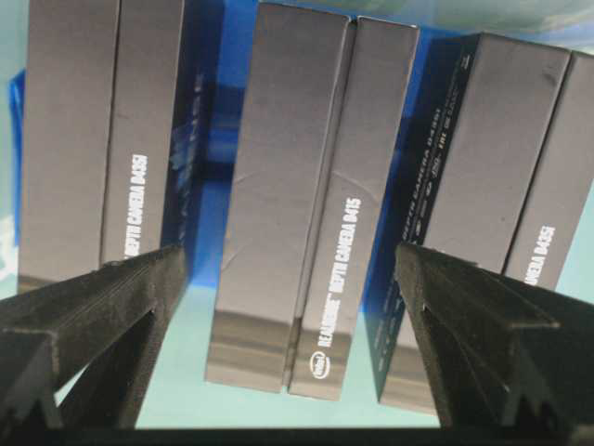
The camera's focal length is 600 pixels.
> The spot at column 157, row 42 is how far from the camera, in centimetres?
roughly 20.4 centimetres
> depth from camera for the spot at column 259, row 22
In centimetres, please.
roughly 19.9 centimetres
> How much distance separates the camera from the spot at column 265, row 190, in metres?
roughly 0.216 metres
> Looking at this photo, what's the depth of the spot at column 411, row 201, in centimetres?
roughly 26.0 centimetres
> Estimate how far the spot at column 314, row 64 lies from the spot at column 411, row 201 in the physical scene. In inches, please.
roughly 3.3 inches
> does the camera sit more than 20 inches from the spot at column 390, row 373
no
